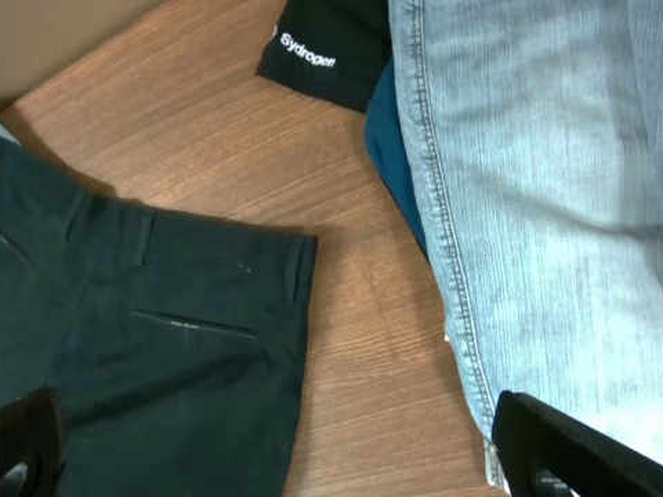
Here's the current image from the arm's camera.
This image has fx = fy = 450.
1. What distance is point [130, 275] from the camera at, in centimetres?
40 centimetres, roughly.
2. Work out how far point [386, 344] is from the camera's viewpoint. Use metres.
That's 0.36 metres.
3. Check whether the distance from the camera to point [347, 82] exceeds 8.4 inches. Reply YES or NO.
YES
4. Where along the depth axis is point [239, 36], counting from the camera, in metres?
0.39 metres or so.
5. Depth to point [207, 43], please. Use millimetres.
It's 395 millimetres away.
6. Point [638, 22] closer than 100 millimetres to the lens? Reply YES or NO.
NO
